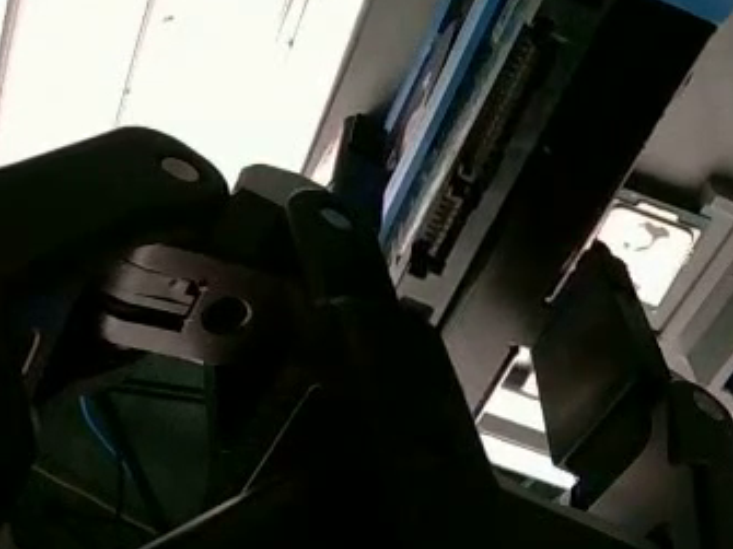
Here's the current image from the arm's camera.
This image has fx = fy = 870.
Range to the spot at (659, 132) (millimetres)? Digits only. 266
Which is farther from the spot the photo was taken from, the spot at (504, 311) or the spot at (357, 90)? spot at (357, 90)
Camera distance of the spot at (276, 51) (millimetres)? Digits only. 272
